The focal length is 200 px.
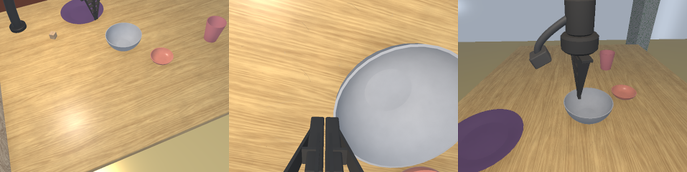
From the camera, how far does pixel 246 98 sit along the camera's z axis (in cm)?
29.9

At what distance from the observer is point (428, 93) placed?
31.6 centimetres

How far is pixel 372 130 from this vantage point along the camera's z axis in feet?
1.07

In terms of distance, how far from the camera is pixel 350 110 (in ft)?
1.01

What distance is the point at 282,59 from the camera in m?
0.28

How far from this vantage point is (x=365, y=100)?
32.1 cm

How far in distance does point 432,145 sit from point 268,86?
25.4 centimetres

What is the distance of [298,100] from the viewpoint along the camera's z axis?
0.31 metres

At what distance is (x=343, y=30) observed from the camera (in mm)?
274

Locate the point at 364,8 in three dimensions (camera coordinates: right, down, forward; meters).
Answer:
(0.028, -0.101, 0.265)

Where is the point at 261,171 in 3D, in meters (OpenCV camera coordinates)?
(-0.153, 0.160, 0.367)

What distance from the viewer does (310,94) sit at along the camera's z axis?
0.31 meters

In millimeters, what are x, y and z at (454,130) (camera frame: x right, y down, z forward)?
(149, 60, 293)
